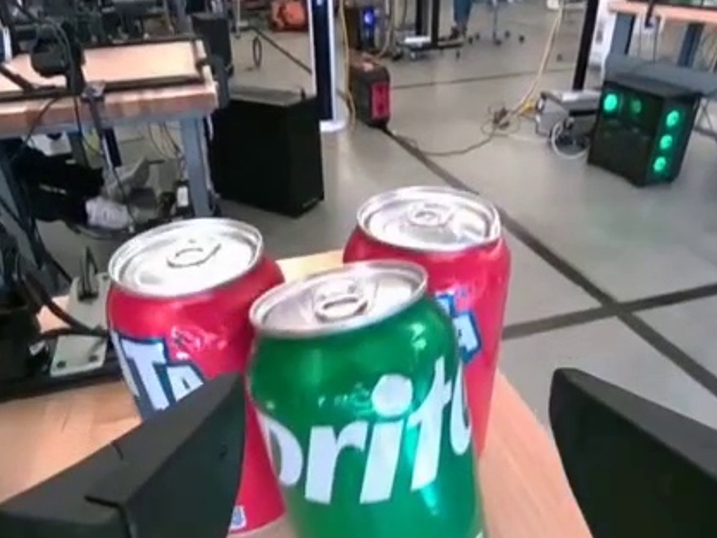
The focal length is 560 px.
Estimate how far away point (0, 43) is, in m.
2.118
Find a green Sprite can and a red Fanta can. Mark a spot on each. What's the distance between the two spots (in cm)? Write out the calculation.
Green Sprite can: pixel (354, 362), depth: about 15.4 cm
Red Fanta can: pixel (193, 271), depth: about 18.8 cm
Difference in the image plane: about 6.0 cm
Depth difference = 18.8 - 15.4 = 3.4 cm
Distance = sqrt(difference in the image plane^2 + depth difference^2) = sqrt(6.0^2 + 3.4^2) = 6.9 cm
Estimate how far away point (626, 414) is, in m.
0.085
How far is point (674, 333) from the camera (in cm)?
186.2
